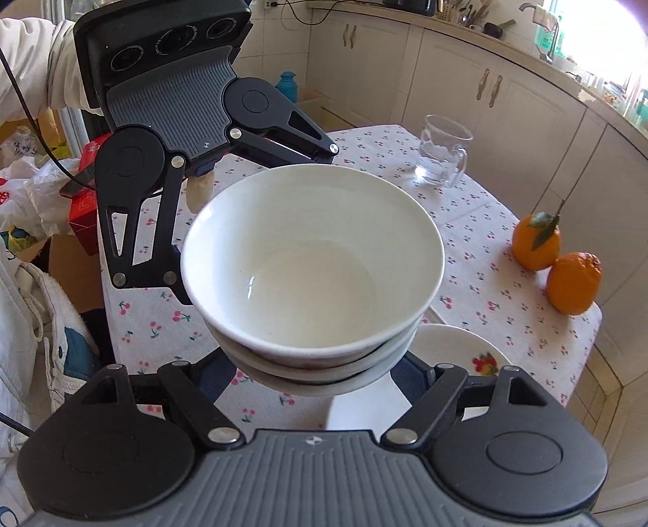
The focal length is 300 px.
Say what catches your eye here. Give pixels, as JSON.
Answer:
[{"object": "glass mug", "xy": [441, 156]}]

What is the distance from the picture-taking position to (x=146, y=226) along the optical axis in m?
0.33

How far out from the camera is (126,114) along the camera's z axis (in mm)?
123

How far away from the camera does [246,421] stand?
0.708 ft

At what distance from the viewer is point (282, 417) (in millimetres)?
221

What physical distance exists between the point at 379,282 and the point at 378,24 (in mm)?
1547

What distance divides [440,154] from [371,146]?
0.14 meters

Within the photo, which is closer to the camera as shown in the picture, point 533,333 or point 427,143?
point 533,333

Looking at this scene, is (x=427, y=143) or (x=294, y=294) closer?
(x=294, y=294)

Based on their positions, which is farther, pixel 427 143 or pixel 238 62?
pixel 238 62

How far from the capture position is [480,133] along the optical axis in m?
0.96

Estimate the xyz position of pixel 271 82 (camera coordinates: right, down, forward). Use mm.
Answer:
(-263, -1222, 1587)

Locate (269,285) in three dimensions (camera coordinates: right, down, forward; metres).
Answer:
(-0.021, 0.004, 0.144)

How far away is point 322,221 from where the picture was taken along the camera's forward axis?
0.15 meters

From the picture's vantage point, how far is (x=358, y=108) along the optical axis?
147.1cm

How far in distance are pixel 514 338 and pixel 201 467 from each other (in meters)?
0.35

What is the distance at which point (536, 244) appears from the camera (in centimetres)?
31.0

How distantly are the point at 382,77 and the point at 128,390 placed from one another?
158.6 centimetres
